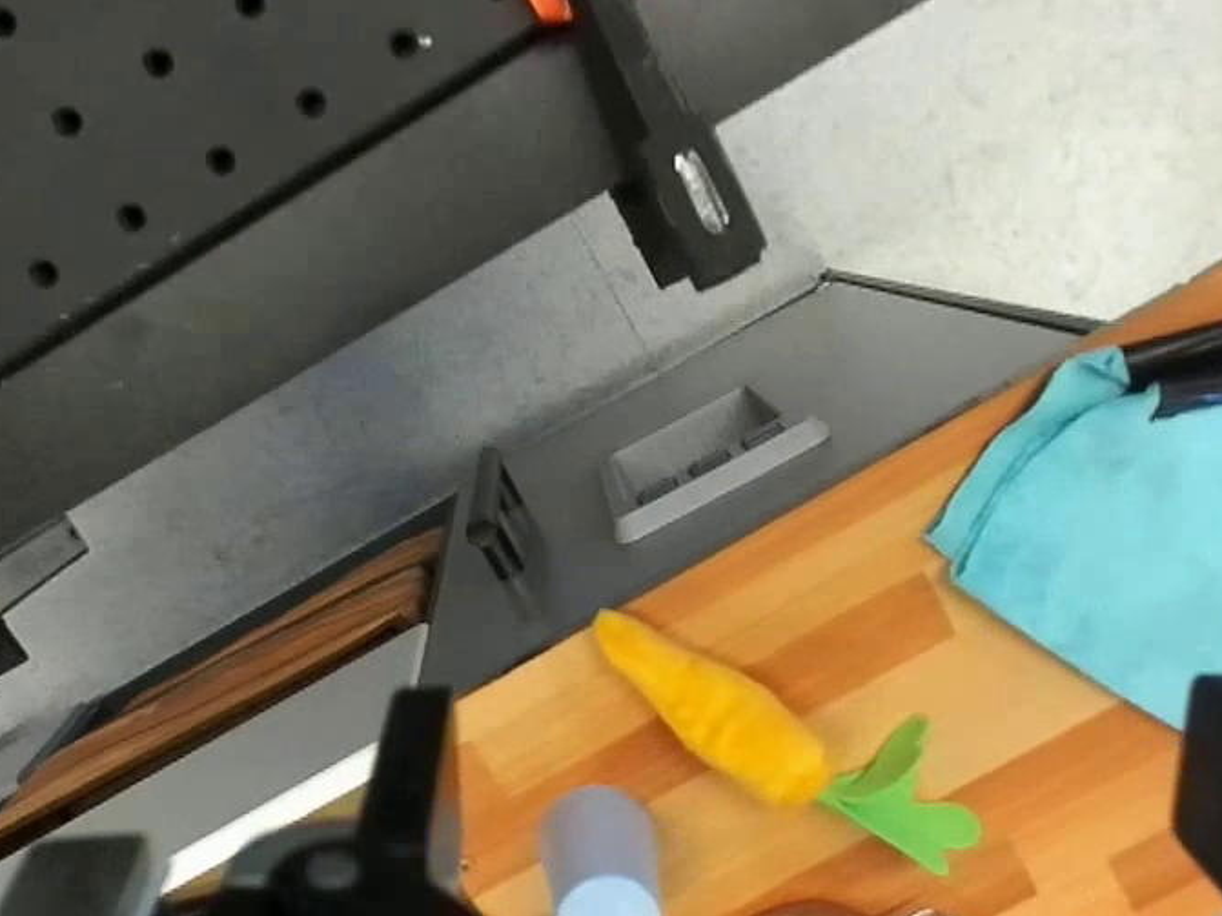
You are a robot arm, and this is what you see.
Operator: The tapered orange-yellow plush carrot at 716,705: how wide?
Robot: 35 mm
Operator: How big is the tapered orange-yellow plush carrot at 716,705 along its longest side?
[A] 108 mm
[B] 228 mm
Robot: [A] 108 mm
